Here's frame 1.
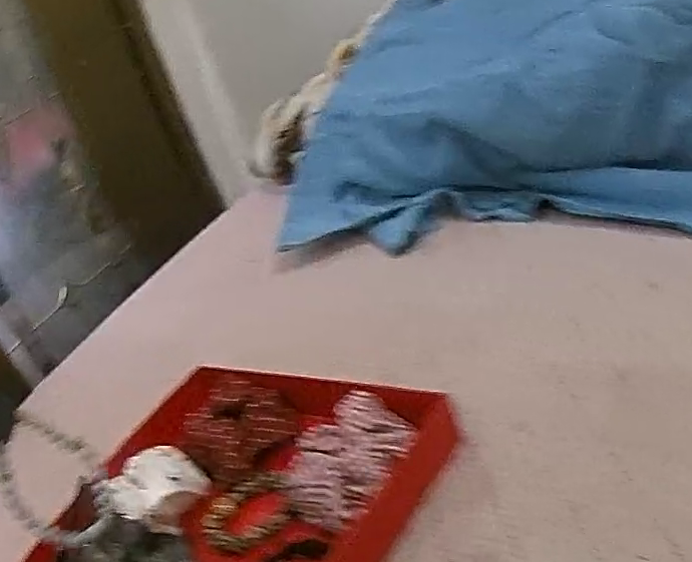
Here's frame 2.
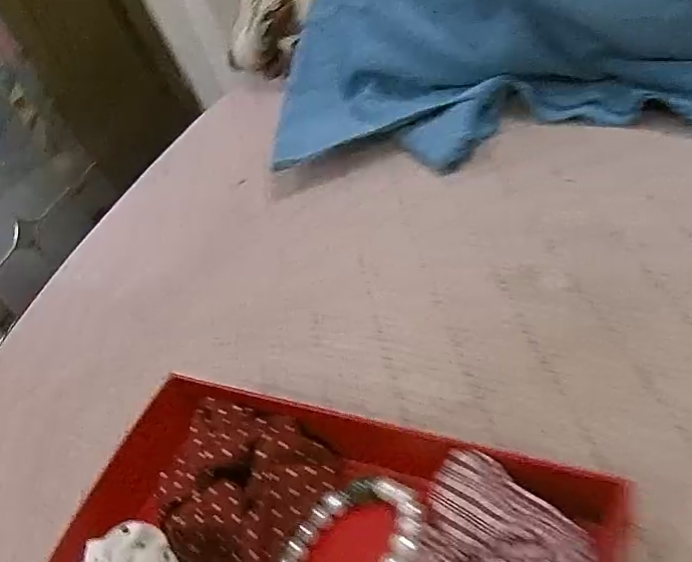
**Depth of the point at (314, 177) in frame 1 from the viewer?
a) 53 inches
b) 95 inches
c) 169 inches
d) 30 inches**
d

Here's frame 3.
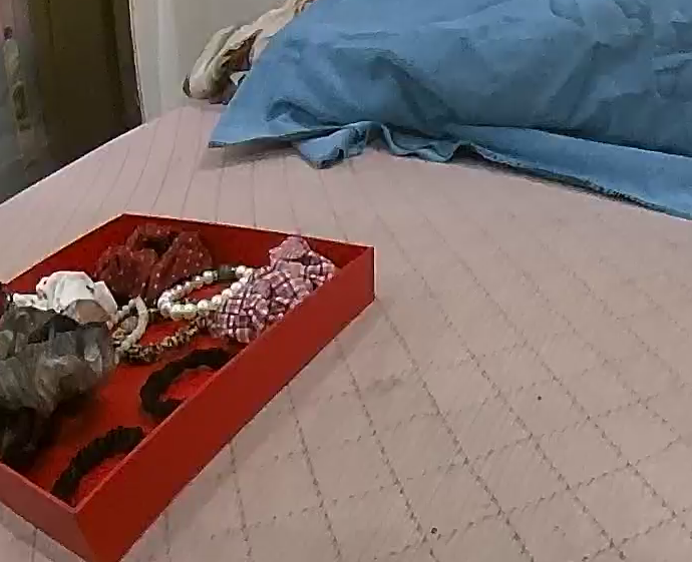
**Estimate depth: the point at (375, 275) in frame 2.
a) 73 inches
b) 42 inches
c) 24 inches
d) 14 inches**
d

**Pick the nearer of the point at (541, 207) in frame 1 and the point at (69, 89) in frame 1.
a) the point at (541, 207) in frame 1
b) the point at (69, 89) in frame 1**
a

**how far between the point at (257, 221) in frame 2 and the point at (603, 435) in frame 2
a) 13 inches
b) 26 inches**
a

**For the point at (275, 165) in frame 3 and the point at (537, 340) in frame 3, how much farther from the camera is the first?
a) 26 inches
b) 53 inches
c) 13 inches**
c

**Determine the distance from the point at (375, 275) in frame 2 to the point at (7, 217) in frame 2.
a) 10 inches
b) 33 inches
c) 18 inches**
b

